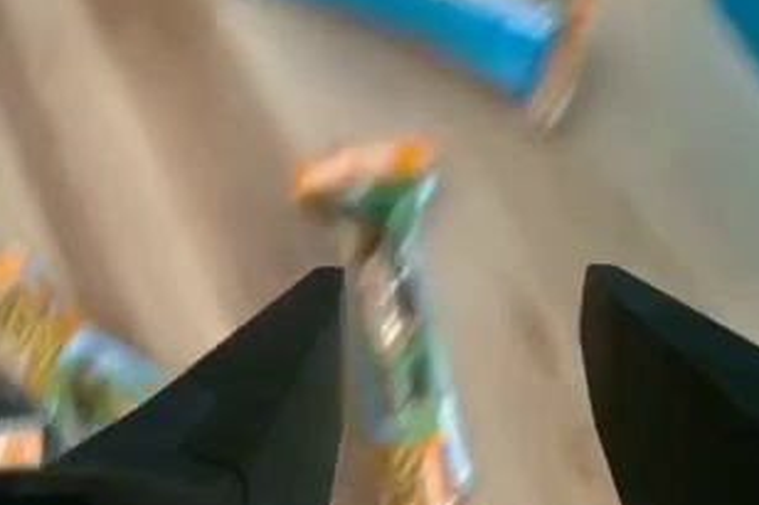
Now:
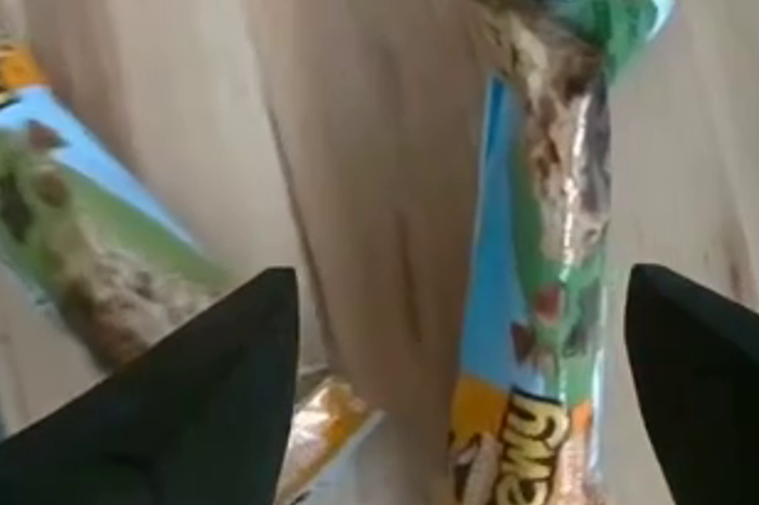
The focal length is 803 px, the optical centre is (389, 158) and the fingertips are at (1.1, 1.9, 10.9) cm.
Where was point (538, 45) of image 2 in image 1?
[351, 228]
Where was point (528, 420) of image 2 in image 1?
[392, 458]
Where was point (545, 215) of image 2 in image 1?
[374, 327]
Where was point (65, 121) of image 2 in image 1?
[103, 339]
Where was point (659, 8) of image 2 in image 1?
[425, 186]
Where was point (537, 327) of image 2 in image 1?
[386, 399]
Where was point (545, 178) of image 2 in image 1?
[369, 305]
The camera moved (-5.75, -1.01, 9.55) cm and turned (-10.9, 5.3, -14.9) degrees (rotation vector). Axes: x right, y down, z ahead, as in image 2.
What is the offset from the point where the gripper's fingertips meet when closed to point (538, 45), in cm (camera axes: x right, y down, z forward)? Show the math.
In image 1: (351, 228)
Lens distortion: small
Corrected for the turn = (351, 228) rotated by (10.9, -5.3, 14.9) degrees = (279, 54)
Shift in x = 279 - 538 = -259 px
Pixels from centre = 279 - 389 = -110 px
Depth = (focal length × move right - pixels from centre × move ahead) / shift = (803 × (-5.75) - (-110) × 9.55) / (-259) = (-4617.25 - (-1050.5)) / (-259) = -3566.75 / (-259) = 13.8 cm
Right of the camera = (x - centre x) × depth / focal length = (538 - 389) × 13.8 / 803 = 2.6 cm
Down from the camera = (y - centre y) × depth / focal length = (45 - 158) × 13.8 / 803 = -1.9 cm
From the fingertips = (right, down, depth) - fingertips = (2.6, -1.9, 13.8) - (1.1, 1.9, 10.9) = (1.5, -3.8, 2.9) cm
If I closed now, would that point be between the fingertips? no
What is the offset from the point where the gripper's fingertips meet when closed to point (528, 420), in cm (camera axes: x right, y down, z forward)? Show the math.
In image 1: (392, 458)
Lens distortion: small
Corrected for the turn = (392, 458) rotated by (10.9, -5.3, 14.9) degrees = (265, 279)
Shift in x = 265 - 528 = -263 px
Pixels from centre = 265 - 389 = -124 px
Depth = (focal length × move right - pixels from centre × move ahead) / shift = (803 × (-5.75) - (-124) × 9.55) / (-263) = (-4617.25 - (-1184.2)) / (-263) = -3433.05 / (-263) = 13.1 cm
Right of the camera = (x - centre x) × depth / focal length = (528 - 389) × 13.1 / 803 = 2.3 cm
Down from the camera = (y - centre y) × depth / focal length = (420 - 158) × 13.1 / 803 = 4.3 cm
From the fingertips = (right, down, depth) - fingertips = (2.3, 4.3, 13.1) - (1.1, 1.9, 10.9) = (1.2, 2.4, 2.2) cm
If I closed now, would that point be between the fingertips? no
